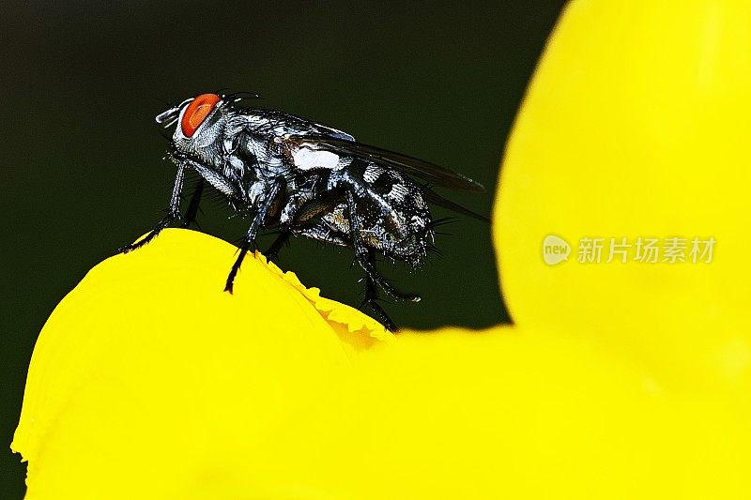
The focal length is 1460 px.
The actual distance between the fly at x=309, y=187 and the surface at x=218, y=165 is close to 0.3 cm.
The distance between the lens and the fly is 5.3 cm.
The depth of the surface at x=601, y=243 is 5.6 cm.
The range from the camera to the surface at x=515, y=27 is 5.6 cm.
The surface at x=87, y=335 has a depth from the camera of 4.7 cm.
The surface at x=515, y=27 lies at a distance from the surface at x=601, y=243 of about 0.9 cm.
